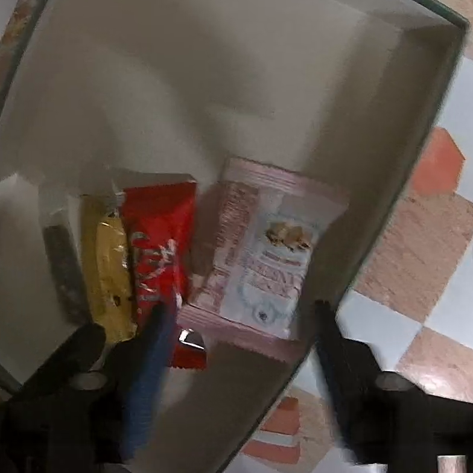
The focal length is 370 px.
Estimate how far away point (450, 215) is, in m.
0.151
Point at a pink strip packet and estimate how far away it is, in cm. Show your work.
Location: (273, 215)
Edges: (246, 328), (290, 171)
Size in pixels = √((290 − 246)² + (328 − 171)²) = 163 px
Actual size ≈ 7.2 cm
Distance from the camera = focal length × actual size ÷ size in pixels = 370 × 7.2 ÷ 163 = 16.3 cm
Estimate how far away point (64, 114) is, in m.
0.199
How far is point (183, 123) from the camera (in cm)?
17.9
